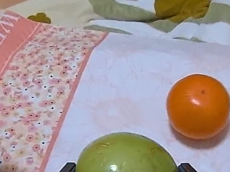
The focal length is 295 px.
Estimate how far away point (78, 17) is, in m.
0.72
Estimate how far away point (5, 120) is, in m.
0.31
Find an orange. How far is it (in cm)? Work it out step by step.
Position in the image: (198, 106)
Edges: (193, 139), (203, 74)
Apparent size = sqrt((203 - 193)**2 + (139 - 74)**2) = 66 px
Actual size ~ 5.7 cm
Distance = focal length * actual size / apparent size = 295 * 5.7 / 66 = 25.5 cm
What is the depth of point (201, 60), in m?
0.33
